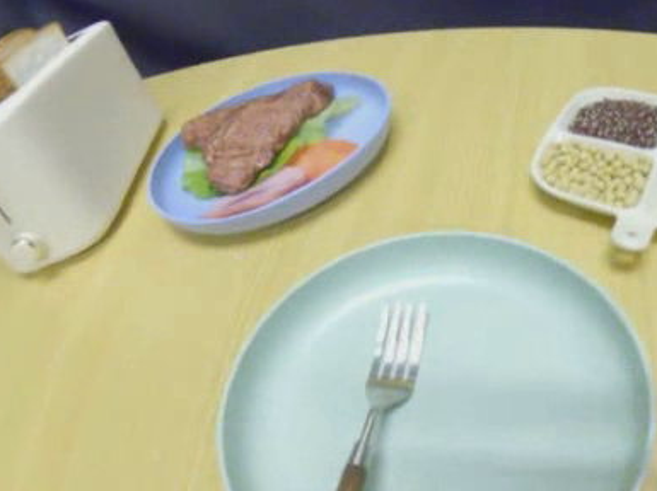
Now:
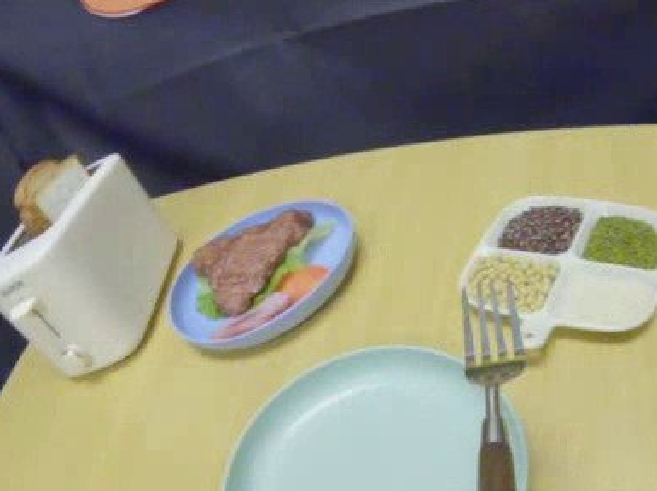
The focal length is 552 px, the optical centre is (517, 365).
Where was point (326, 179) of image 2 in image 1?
[350, 56]
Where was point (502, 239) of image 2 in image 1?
[576, 126]
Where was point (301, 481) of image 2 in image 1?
[325, 404]
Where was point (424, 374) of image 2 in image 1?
[489, 269]
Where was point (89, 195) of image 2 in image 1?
[65, 60]
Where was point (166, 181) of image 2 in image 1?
[159, 64]
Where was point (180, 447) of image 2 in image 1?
[155, 357]
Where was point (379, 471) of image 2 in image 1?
[437, 392]
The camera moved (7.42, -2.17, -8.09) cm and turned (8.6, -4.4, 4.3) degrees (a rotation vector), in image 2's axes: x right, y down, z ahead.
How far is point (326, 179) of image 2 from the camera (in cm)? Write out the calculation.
In image 1: (350, 56)
Lens distortion: too large to triangulate
Estimated depth ≈ 64.9 cm
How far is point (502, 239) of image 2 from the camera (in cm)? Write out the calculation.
In image 1: (576, 126)
Lens distortion: too large to triangulate
Estimated depth ≈ 48.5 cm
